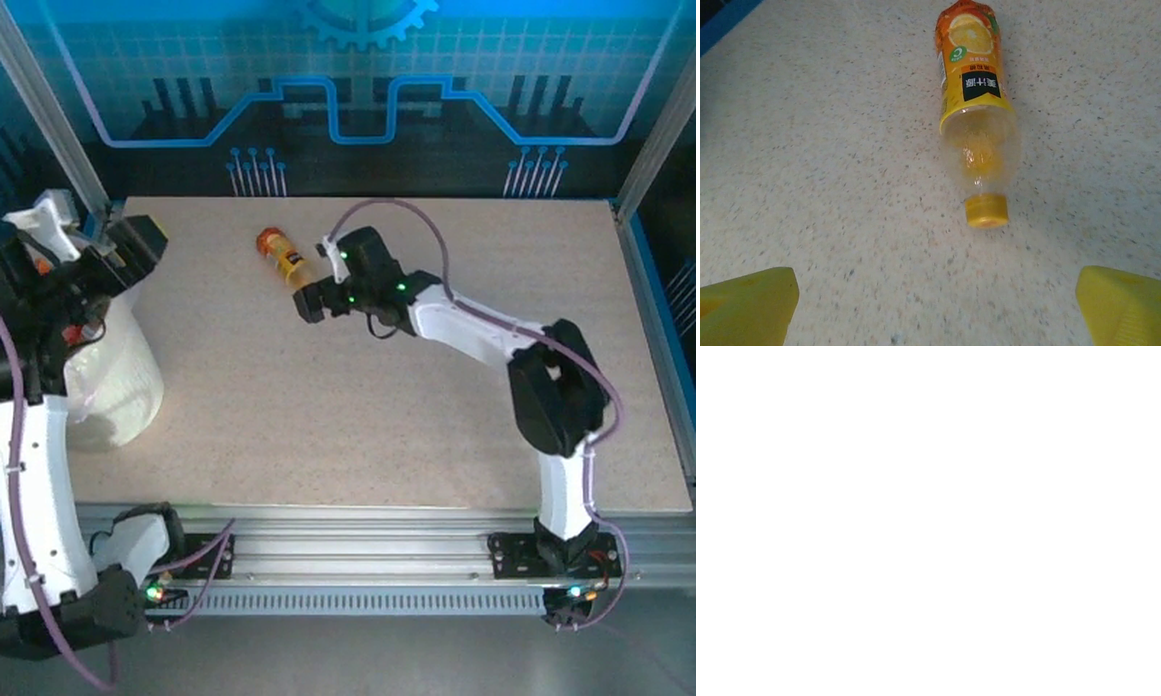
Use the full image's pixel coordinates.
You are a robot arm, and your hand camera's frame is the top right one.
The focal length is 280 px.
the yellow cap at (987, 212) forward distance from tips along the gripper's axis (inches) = 4
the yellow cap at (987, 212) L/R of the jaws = right
